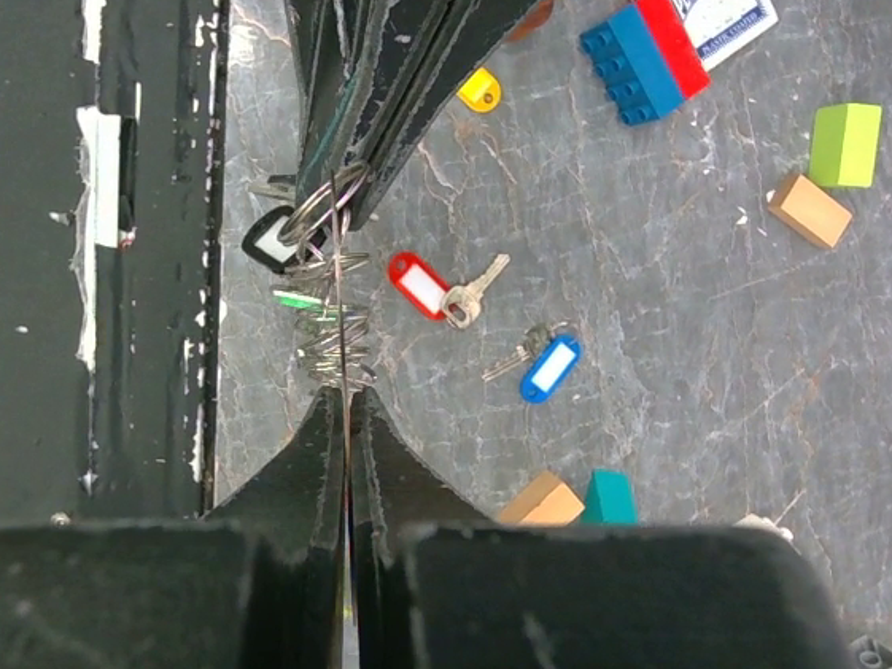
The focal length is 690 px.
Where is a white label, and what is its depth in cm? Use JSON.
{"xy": [555, 366], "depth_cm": 42.3}
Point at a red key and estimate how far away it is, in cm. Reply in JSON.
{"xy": [414, 278], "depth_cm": 40.2}
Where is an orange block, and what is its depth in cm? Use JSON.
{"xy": [803, 204], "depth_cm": 43.4}
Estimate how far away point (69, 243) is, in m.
0.363
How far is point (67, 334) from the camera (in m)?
0.370
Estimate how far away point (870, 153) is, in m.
0.424
